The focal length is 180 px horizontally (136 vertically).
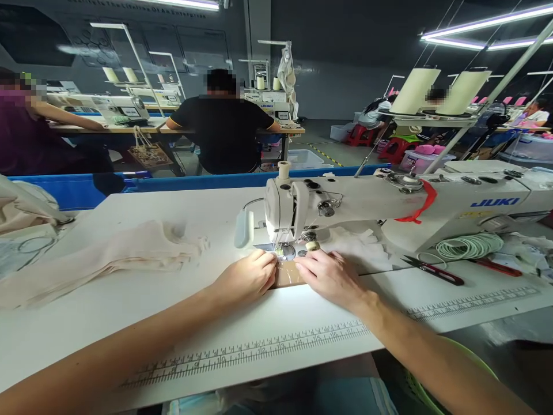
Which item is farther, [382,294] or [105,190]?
[105,190]

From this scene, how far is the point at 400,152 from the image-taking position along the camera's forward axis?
2.635 meters

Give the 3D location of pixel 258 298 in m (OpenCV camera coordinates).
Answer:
(-0.028, 0.187, 0.284)

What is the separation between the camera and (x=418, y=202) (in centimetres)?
24.8

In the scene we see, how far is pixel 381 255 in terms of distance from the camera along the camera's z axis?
14.75 inches

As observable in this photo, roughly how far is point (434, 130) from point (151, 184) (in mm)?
3617

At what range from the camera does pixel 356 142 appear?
3733mm

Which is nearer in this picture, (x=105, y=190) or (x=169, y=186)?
(x=169, y=186)

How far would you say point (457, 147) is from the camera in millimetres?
2482

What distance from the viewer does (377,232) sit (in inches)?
17.07

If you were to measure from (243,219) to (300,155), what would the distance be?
7.522 feet

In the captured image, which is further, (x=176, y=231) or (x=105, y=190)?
(x=105, y=190)

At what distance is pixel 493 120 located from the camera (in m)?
1.623

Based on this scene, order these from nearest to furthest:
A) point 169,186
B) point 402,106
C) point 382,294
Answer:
point 382,294
point 402,106
point 169,186

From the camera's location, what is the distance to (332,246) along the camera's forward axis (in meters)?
0.392

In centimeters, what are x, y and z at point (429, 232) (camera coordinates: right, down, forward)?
(30.6, 6.5, 34.5)

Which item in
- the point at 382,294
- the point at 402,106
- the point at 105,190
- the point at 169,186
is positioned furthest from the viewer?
the point at 105,190

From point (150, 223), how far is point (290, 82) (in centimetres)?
181.7

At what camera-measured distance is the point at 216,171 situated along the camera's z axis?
125.3cm

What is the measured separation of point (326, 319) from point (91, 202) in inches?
43.34

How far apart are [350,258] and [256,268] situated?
20.2 cm

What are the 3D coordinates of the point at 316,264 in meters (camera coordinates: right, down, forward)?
(0.067, 0.125, 0.297)

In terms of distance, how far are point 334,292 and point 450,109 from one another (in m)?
0.604
